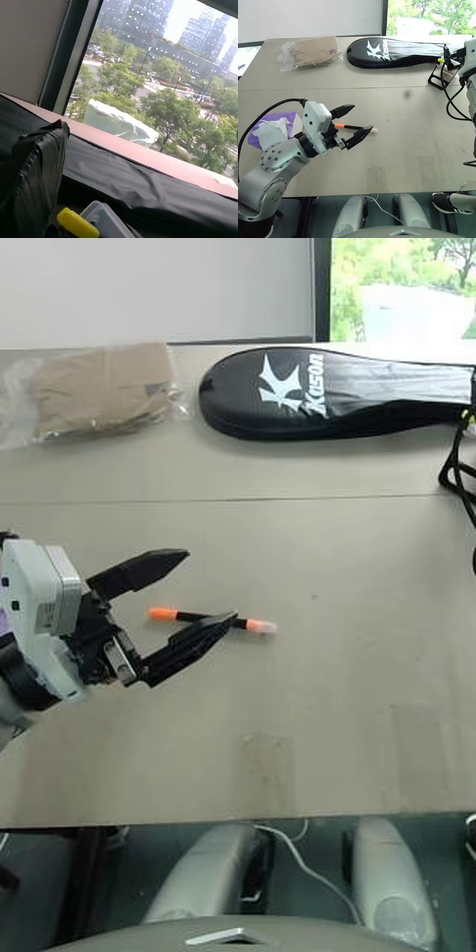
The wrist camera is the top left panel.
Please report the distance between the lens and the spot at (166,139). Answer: 96.2 cm.
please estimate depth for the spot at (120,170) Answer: 34.5 cm.
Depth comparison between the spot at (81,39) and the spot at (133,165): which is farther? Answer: The spot at (81,39).
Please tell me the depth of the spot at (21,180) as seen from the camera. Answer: 6.2 cm.
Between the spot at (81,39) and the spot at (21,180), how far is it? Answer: 67.7 cm.
